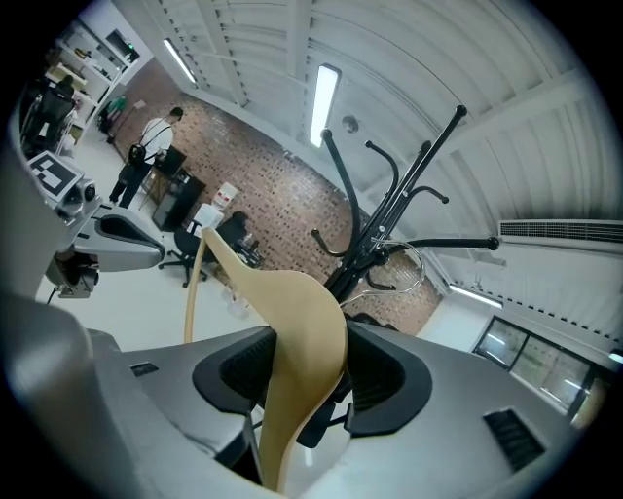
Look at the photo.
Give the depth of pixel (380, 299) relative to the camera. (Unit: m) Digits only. 3.23
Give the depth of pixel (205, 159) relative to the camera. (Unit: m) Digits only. 2.59
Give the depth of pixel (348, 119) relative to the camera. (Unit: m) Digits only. 1.34
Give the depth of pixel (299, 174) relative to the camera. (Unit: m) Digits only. 2.84
